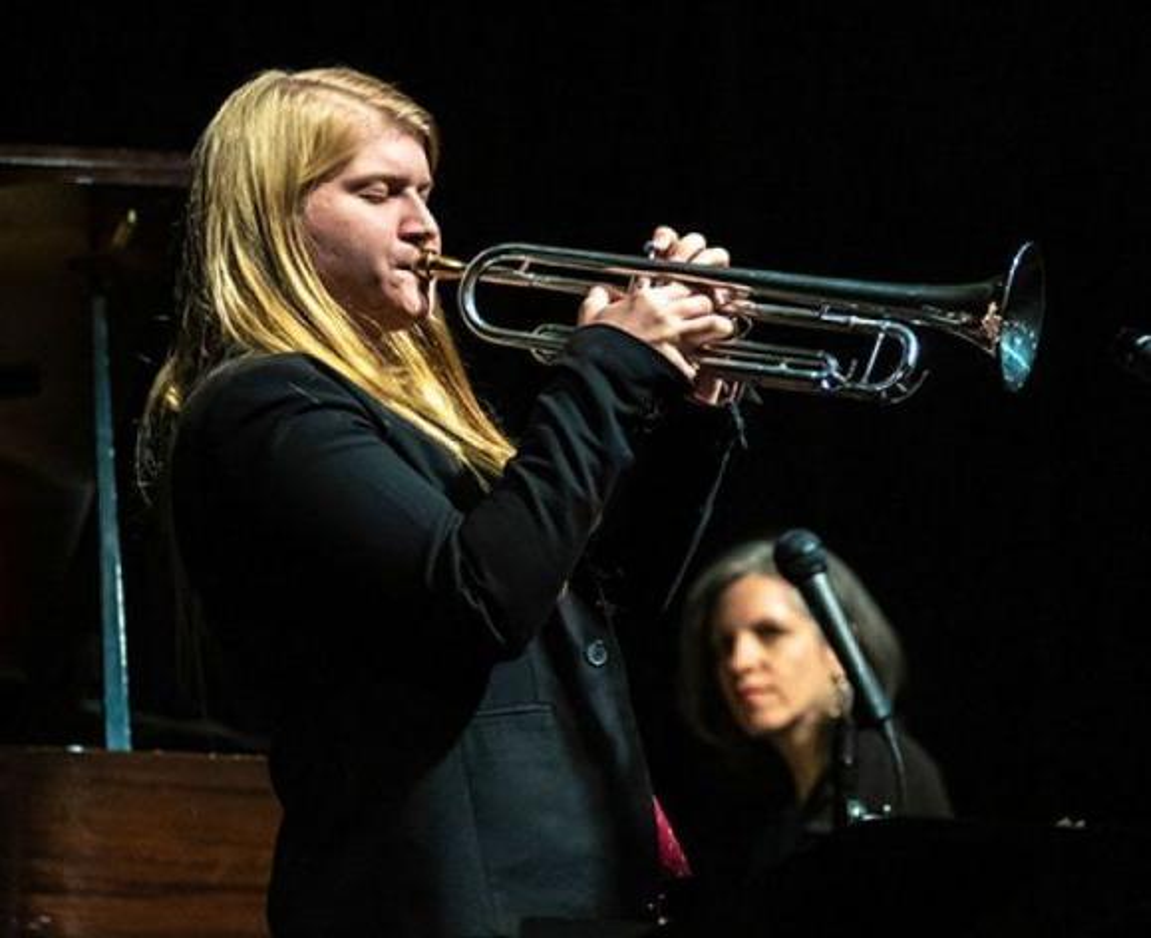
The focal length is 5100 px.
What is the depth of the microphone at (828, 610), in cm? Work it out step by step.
Edge pixels: (787, 532), (884, 723)
Physical size across the view: about 32.0 cm
Size in pixels = sqrt((884 - 787)^2 + (723 - 532)^2) = 214 px
Distance = focal length * physical size / size in pixels = 5100 * 32.0 / 214 = 762.6 cm
